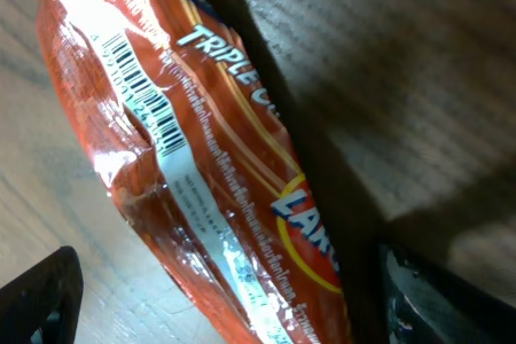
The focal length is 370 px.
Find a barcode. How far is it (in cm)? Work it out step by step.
Position in the image: (148, 103)
Opposite edges: (107, 40), (177, 148)
Size in the image = √((177 - 107)² + (148 - 40)²) = 129 px
Actual size ≈ 2.9 cm
Depth = focal length · actual size / size in the image = 370 · 2.9 / 129 = 8.3 cm
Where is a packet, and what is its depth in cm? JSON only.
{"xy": [171, 110], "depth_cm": 8.3}
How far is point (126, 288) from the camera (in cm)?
15.6
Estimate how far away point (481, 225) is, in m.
0.081
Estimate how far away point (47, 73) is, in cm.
12.3
